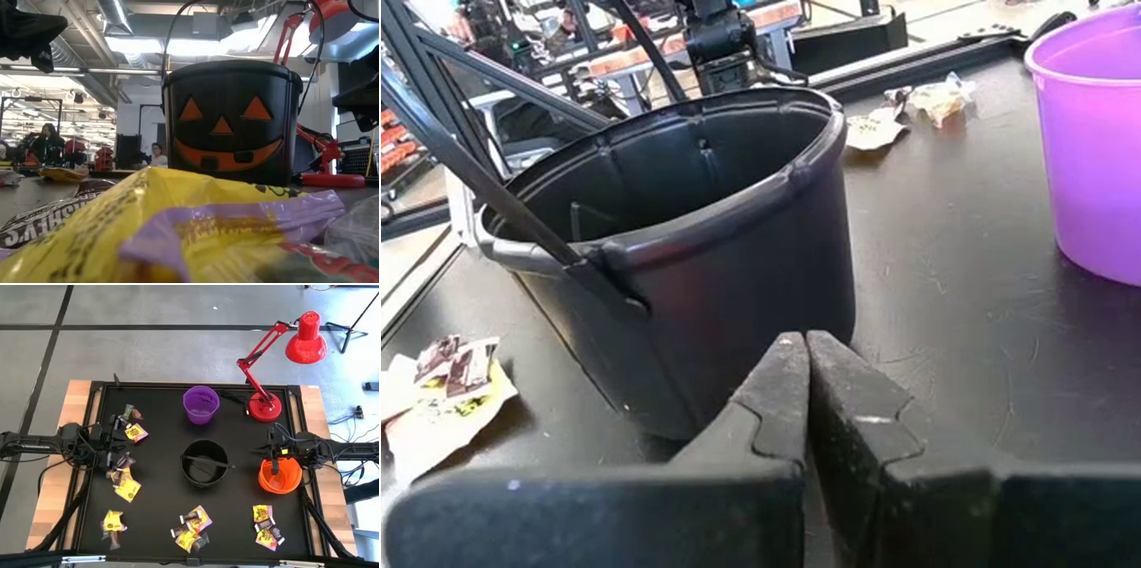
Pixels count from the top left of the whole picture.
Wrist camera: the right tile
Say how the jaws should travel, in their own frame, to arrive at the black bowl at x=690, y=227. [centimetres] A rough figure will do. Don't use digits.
Three centimetres left; one centimetre up; seven centimetres forward

